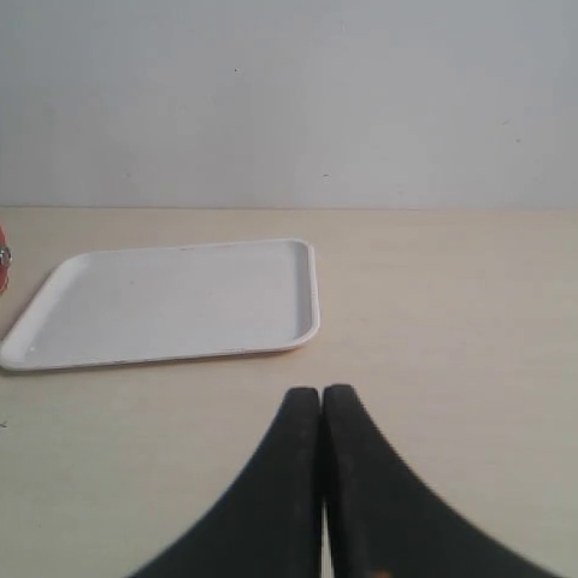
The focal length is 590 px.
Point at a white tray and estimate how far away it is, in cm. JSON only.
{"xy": [131, 306], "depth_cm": 55.0}
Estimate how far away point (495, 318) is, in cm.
50.0
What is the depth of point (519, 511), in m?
0.335
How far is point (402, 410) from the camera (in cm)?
41.1
